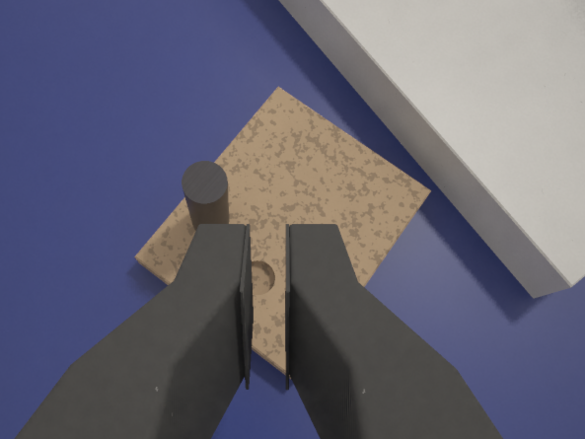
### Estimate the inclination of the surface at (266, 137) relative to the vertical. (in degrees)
90

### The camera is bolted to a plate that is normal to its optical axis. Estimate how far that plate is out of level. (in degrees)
18

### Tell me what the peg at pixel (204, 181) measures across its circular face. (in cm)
1.1

